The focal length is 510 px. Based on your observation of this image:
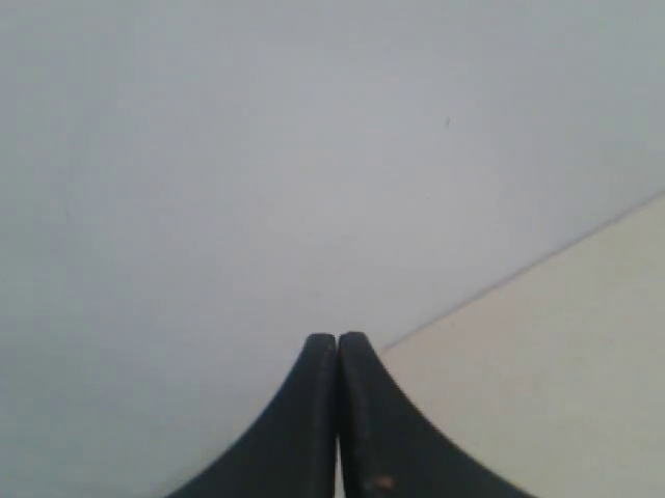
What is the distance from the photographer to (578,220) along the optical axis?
0.393m

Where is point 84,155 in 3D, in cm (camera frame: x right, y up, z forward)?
(-17.7, 5.4, 37.2)

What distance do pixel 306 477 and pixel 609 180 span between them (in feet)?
1.170

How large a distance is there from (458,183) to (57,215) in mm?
322

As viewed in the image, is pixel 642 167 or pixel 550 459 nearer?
pixel 642 167

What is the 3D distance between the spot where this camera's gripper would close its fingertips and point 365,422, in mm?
41

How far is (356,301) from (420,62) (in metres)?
0.286

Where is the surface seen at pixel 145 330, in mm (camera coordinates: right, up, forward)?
(-212, -116, 590)

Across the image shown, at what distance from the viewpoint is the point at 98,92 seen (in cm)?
33.1

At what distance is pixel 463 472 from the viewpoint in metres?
0.066

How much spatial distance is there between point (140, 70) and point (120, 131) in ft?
0.184

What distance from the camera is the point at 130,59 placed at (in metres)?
0.311

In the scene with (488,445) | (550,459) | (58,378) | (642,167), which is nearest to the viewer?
(642,167)

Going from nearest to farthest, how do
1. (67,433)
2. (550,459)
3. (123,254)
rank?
(550,459) < (123,254) < (67,433)

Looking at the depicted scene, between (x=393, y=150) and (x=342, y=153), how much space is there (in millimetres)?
35

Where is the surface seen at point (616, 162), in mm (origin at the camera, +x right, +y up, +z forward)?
(189, 45, 342)

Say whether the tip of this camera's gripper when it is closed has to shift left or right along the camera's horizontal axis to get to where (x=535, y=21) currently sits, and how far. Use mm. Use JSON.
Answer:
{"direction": "right", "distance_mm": 104}

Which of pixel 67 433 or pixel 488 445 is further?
pixel 67 433

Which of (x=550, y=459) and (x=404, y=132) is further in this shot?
(x=550, y=459)

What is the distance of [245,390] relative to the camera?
0.721 metres

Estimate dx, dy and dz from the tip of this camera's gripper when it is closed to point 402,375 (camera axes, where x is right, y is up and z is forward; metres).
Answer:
(0.077, -0.126, 0.442)

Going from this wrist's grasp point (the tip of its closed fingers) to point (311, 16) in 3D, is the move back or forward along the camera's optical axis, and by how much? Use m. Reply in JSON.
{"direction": "forward", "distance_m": 0.156}

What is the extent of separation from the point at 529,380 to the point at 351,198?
0.668ft

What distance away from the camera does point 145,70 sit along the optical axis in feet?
1.039

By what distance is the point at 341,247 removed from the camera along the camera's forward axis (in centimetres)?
44.6

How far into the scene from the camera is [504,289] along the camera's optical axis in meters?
0.470

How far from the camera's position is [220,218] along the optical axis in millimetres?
425
